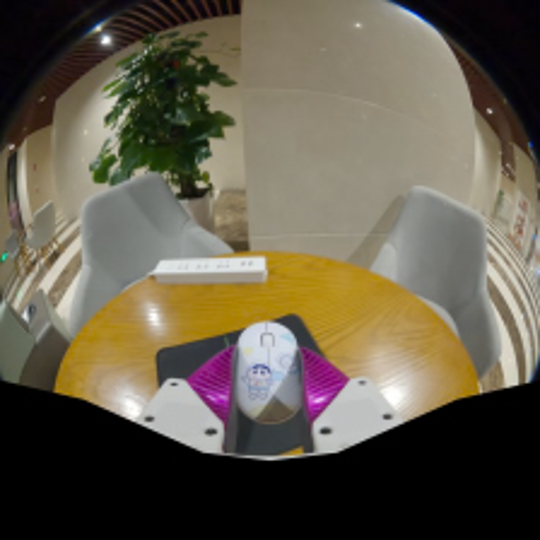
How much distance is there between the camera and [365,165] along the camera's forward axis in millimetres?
730

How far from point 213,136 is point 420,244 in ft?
3.754

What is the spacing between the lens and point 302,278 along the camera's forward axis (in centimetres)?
42.1

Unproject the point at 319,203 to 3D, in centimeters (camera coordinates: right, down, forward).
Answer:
(20.3, -27.1, 83.0)

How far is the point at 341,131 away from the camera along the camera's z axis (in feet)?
2.101

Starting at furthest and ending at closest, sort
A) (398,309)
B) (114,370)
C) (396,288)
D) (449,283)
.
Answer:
(449,283)
(396,288)
(398,309)
(114,370)

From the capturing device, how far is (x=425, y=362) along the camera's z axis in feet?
0.814

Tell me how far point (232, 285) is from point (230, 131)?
3.164 meters

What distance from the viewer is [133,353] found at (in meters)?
0.275

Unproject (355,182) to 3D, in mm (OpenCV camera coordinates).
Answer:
(355, -363, 776)

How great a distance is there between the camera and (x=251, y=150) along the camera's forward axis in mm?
675

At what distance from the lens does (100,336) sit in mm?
288

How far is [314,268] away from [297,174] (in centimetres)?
47.0

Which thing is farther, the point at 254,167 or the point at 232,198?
the point at 232,198

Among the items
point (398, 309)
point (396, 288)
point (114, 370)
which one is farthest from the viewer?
point (396, 288)

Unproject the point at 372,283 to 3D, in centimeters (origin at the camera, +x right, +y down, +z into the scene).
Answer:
(21.3, 2.9, 40.5)

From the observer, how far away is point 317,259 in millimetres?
472

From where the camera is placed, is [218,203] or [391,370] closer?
[391,370]

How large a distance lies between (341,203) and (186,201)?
119.2 centimetres

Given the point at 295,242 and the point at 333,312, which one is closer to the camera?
the point at 333,312

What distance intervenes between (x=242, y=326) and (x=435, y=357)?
0.344 metres

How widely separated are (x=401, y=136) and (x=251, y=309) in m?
0.925

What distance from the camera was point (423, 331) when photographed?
29.9cm
